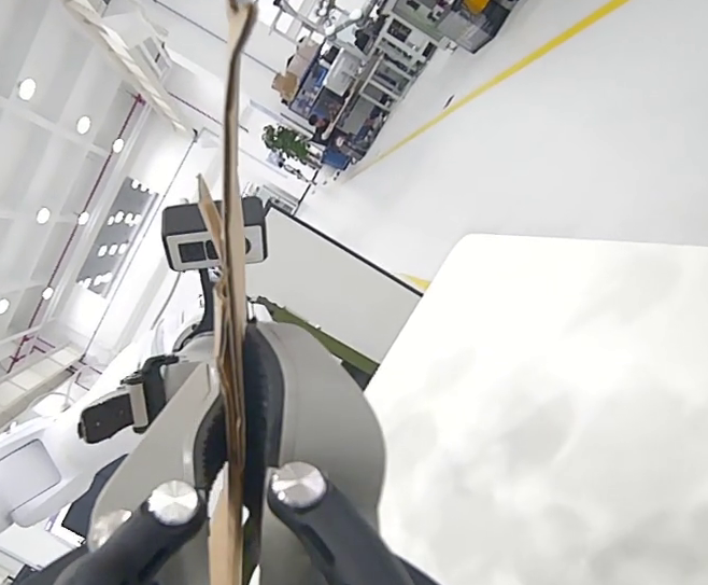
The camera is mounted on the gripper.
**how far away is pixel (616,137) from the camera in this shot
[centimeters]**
139.3 cm

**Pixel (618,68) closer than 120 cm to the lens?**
no

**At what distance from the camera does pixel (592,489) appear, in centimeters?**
30.7 cm

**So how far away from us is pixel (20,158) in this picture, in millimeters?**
5055 mm

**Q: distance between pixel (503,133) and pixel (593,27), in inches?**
16.1 in

